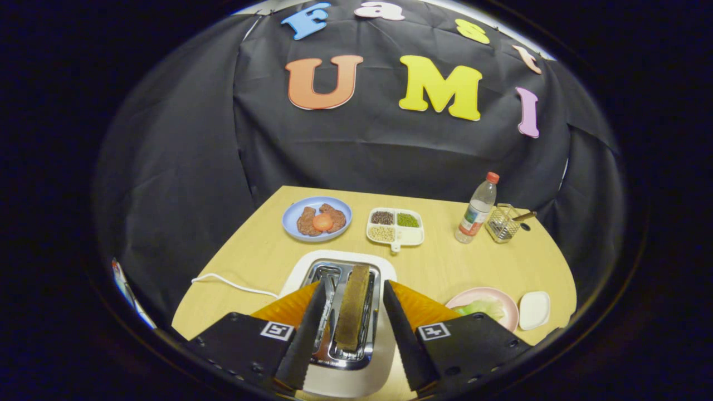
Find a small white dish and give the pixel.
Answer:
[533,309]

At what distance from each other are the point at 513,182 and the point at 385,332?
3.316ft

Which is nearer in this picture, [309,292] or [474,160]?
[309,292]

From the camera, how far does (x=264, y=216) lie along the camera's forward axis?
51.5 centimetres

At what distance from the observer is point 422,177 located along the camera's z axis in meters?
0.75

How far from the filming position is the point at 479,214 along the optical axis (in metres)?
0.40

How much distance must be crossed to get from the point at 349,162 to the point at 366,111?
25.5 cm

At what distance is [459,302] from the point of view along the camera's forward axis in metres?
0.27

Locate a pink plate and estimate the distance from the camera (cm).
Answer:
(493,293), 26.5 cm

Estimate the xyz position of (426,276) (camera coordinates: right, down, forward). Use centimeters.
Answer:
(15.2, 19.1, 36.6)

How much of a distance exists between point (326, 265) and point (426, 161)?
0.67m

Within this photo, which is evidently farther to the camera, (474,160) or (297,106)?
(474,160)

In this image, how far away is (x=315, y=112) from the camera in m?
0.61

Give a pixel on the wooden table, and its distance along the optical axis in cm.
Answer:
(445,262), 40.3 cm

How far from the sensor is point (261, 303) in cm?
26.0

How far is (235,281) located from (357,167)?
0.65 m

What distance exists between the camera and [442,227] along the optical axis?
532mm

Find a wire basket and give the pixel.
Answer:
[502,224]

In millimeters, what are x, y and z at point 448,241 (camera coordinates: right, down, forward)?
(255, 124, 471)

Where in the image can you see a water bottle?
(477,210)

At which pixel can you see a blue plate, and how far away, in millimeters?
[291, 220], 492 millimeters

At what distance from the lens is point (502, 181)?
703 mm

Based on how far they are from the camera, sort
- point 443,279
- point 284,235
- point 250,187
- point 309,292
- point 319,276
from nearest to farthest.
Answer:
point 309,292 → point 319,276 → point 443,279 → point 284,235 → point 250,187
